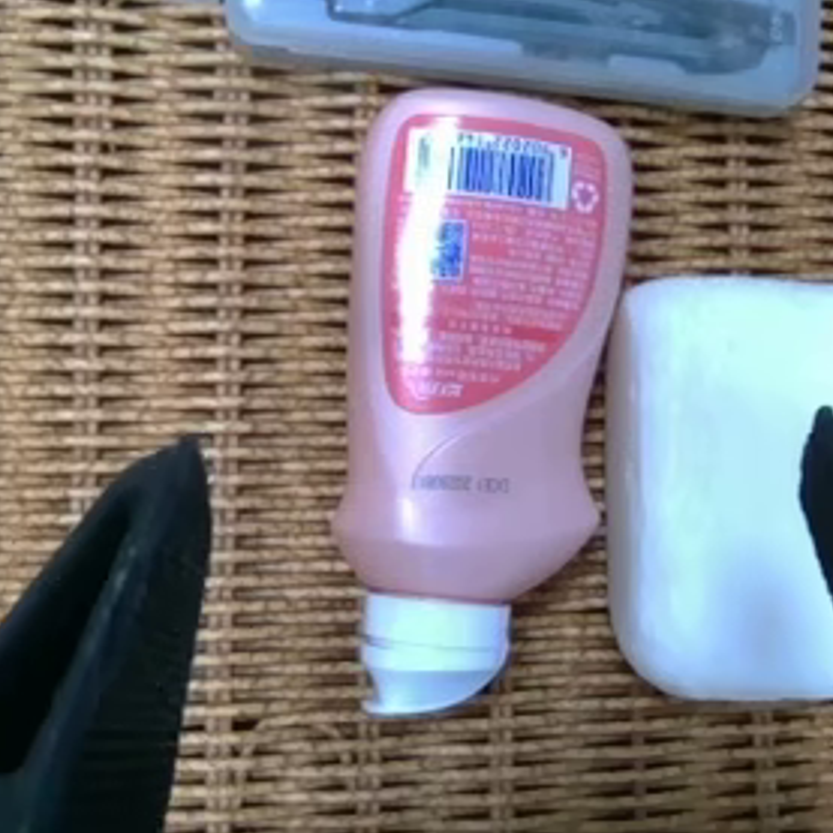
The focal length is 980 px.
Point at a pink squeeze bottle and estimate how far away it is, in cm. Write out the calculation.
Position in the image: (494, 169)
Endpoints: (459, 701), (500, 98)
Apparent size = √((500 − 459)² + (701 − 98)²) = 604 px
True size ≈ 11.5 cm
Depth = focal length × true size ÷ apparent size = 980 × 11.5 ÷ 604 = 18.7 cm
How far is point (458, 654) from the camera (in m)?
0.18
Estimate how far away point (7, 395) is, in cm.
19.7
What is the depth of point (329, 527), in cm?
20.6
